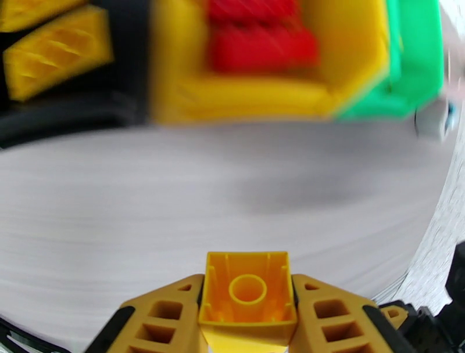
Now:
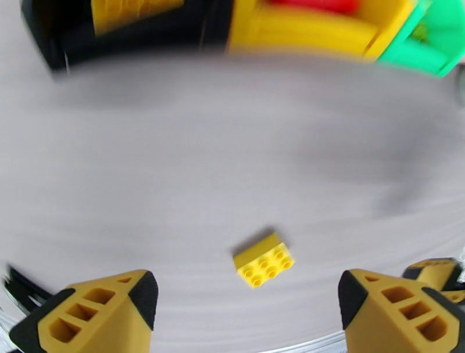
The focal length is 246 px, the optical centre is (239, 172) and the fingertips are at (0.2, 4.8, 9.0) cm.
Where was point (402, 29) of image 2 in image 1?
[367, 89]
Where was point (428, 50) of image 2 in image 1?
[393, 99]
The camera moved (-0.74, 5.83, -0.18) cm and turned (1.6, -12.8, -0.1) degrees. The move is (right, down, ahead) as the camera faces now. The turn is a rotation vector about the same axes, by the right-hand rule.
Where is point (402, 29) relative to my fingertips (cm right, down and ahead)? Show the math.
Same point in image 1: (367, 89)
Lens distortion: too large to triangulate
Depth ≈ 12.0 cm
Right of the camera ≈ 11.8 cm
Down from the camera ≈ -10.3 cm
Offset = (right, down, depth) - fingertips = (11.8, -10.3, 12.0) - (0.2, 4.8, 9.0) = (11.6, -15.1, 3.0) cm
Is that point where the fingertips would close? no
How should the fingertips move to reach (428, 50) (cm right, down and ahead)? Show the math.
Same point in image 1: (393, 99)
Lens distortion: too large to triangulate
Depth ≈ 14.1 cm
Right of the camera ≈ 16.7 cm
Down from the camera ≈ -10.8 cm
Offset = (right, down, depth) - fingertips = (16.7, -10.8, 14.1) - (0.2, 4.8, 9.0) = (16.5, -15.6, 5.1) cm
Is that point where the fingertips would close? no
